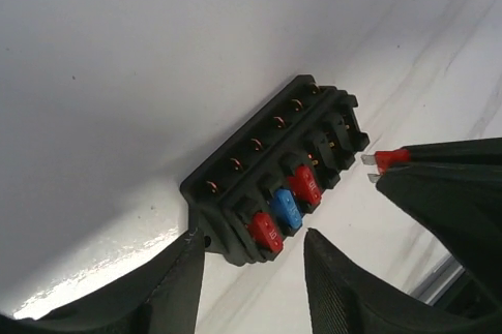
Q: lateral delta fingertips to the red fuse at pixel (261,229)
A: right by 0.009 meters
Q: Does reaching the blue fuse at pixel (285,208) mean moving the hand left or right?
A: right
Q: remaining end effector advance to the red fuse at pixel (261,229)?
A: 0.008 meters
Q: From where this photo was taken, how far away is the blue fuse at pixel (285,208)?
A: 0.169 meters
